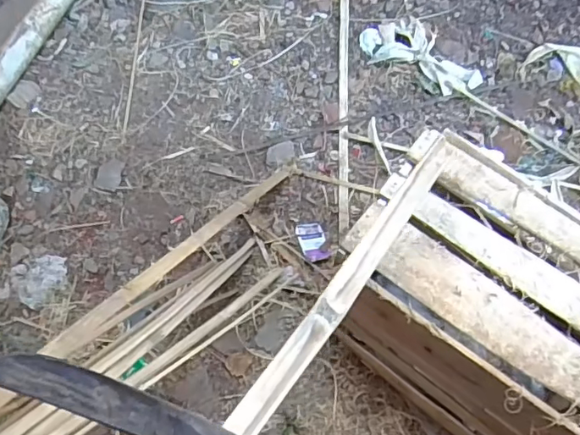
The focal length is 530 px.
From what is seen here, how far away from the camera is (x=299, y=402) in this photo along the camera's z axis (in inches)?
44.56

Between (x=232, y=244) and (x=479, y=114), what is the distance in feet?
2.57

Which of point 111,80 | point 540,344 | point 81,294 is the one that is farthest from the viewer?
point 111,80

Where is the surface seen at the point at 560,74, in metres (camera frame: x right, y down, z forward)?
(0.817, -0.433, 1.589)

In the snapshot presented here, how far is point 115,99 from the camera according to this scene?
1463mm

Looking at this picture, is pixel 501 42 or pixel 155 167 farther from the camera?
pixel 501 42

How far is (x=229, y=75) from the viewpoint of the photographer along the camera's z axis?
1.50 metres

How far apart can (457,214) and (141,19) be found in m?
1.17

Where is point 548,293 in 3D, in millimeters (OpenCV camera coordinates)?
(407, 119, 834)

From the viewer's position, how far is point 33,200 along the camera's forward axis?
1.33 meters

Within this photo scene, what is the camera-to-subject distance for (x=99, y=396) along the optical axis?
1.172 ft

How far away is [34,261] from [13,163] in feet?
0.98

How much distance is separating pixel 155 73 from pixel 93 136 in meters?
0.26

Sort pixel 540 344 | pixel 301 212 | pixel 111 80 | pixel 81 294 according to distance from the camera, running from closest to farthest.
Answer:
pixel 540 344 < pixel 81 294 < pixel 301 212 < pixel 111 80

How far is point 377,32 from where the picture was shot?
1.58 m

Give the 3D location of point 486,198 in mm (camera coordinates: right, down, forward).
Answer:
(333, -33, 895)

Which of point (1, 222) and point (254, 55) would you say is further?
point (254, 55)

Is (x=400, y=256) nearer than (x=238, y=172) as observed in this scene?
Yes

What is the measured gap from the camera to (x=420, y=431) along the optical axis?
1.13 m

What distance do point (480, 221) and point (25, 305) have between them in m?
0.99

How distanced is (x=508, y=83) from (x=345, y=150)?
559 millimetres

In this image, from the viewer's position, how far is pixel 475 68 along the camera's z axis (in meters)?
1.57

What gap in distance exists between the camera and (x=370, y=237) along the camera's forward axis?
0.59m
